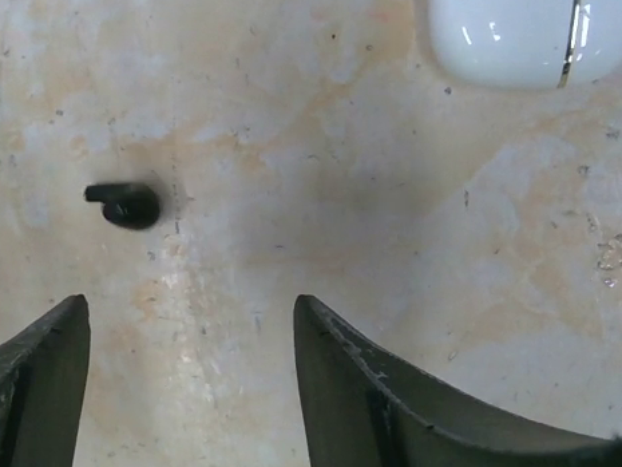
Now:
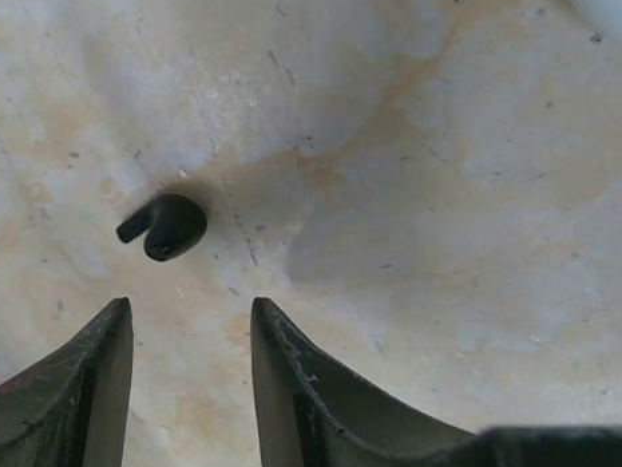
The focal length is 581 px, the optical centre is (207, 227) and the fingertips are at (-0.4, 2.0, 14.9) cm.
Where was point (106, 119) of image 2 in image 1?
[97, 87]
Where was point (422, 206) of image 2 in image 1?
[316, 197]
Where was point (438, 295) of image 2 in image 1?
[313, 277]
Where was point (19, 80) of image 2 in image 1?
[38, 43]
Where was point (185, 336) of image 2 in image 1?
[95, 297]
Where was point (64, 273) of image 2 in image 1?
[7, 220]
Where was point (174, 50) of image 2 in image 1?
[168, 43]
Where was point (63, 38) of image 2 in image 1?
[87, 18]
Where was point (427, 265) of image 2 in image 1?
[310, 249]
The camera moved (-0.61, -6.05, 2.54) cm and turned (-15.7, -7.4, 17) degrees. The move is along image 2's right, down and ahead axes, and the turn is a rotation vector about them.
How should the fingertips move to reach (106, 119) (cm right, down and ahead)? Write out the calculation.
Match in image 1: (97, 87)
Lens distortion: small
Without the rotation = (97, 87) rotated by (15.7, 7.4, -17) degrees = (102, -58)
Parallax in y = -58 - 119 = -177 px
Pixels from centre = -58 - 227 = -285 px
Depth = (focal length * move down - pixels from centre * move ahead) / parallax = (581 * (-6.05) - (-285) * 2.54) / (-177) = (-3515.05 - (-723.9)) / (-177) = -2791.15 / (-177) = 15.8 cm
Right of the camera = (x - centre x) * depth / focal length = (106 - 207) * 15.8 / 581 = -2.7 cm
Down from the camera = (y - centre y) * depth / focal length = (119 - 227) * 15.8 / 581 = -2.9 cm
From the fingertips = (right, down, depth) - fingertips = (-2.7, -2.9, 15.8) - (-0.4, 2.0, 14.9) = (-2.3, -4.9, 0.9) cm
Would closing now pinch that exact spot? no
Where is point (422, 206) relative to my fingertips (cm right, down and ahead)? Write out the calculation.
Match in image 1: (316, 197)
Lens distortion: small
Without the rotation = (316, 197) rotated by (15.7, 7.4, -17) degrees = (365, -17)
Parallax in y = -17 - 206 = -223 px
Pixels from centre = -17 - 227 = -244 px
Depth = (focal length * move down - pixels from centre * move ahead) / parallax = (581 * (-6.05) - (-244) * 2.54) / (-223) = (-3515.05 - (-619.76)) / (-223) = -2895.29 / (-223) = 13.0 cm
Right of the camera = (x - centre x) * depth / focal length = (422 - 207) * 13.0 / 581 = 4.8 cm
Down from the camera = (y - centre y) * depth / focal length = (206 - 227) * 13.0 / 581 = -0.5 cm
From the fingertips = (right, down, depth) - fingertips = (4.8, -0.5, 13.0) - (-0.4, 2.0, 14.9) = (5.2, -2.5, -1.9) cm
Would closing now pinch that exact spot? no
